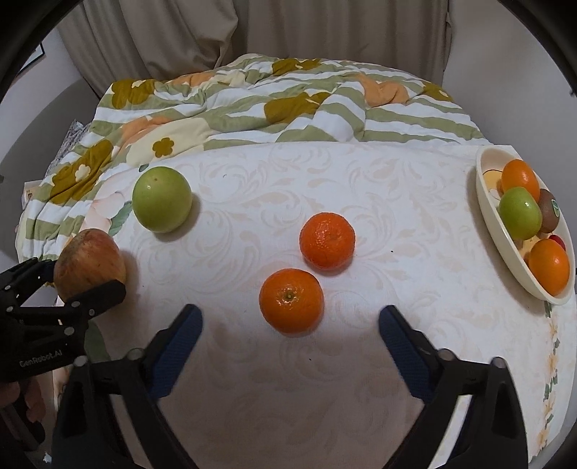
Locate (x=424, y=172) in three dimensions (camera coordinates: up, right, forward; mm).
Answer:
(75, 138, 185)

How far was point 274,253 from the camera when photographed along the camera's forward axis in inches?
6.23

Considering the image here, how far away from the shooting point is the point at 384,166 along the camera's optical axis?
0.191 metres

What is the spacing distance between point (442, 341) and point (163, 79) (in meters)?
1.478

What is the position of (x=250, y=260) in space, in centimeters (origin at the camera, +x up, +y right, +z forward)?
(-1.0, -2.8, 15.7)

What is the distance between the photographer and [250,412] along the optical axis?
0.358 ft

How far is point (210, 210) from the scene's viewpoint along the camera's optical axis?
18.2 cm

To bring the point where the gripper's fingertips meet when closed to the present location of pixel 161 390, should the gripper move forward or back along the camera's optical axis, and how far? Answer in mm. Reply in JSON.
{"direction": "back", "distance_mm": 72}

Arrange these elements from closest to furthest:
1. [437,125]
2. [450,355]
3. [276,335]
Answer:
[450,355] < [276,335] < [437,125]

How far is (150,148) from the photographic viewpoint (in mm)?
499

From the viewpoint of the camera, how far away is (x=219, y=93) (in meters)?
0.604

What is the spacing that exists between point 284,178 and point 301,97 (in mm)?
523

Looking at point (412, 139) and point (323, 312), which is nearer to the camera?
point (323, 312)

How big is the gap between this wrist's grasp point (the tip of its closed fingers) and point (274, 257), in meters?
0.041

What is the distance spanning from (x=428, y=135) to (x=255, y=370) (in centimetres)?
66.9

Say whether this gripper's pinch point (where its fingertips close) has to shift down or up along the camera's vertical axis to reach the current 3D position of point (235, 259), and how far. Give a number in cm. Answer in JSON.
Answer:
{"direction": "up", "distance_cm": 2.7}

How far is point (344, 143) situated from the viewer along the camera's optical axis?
0.688 feet

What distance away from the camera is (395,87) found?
572mm

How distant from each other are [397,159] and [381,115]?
19.73 inches

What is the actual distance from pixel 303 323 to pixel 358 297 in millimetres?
46

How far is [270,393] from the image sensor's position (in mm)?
115

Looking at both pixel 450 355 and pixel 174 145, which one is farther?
pixel 174 145

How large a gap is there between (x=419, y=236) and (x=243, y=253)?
13.8cm

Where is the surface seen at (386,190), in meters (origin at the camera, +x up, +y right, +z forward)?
(0.049, 0.086, 0.177)

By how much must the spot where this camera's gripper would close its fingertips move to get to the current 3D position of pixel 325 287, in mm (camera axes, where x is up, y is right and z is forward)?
(9, 23, 15)

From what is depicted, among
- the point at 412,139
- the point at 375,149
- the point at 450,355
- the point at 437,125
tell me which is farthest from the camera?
the point at 437,125
